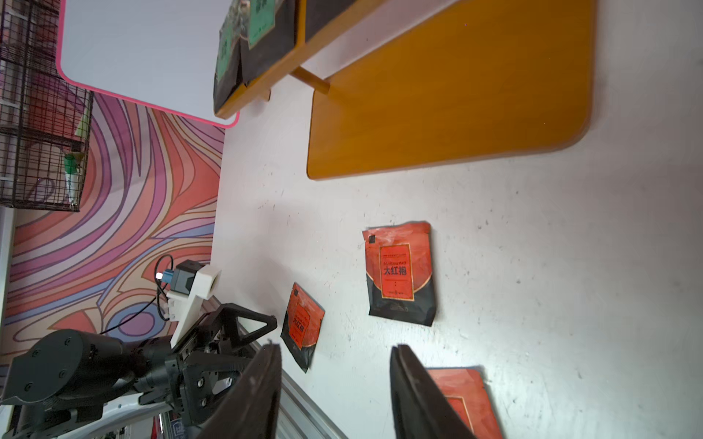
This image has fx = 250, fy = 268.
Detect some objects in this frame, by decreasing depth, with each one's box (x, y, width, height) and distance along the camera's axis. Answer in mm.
1. white board: [57, 0, 181, 127], 430 mm
2. red tea packet: [281, 283, 44, 90], 357 mm
3. red tea packet: [363, 222, 73, 104], 243 mm
4. red tea packet: [428, 368, 74, 71], 196 mm

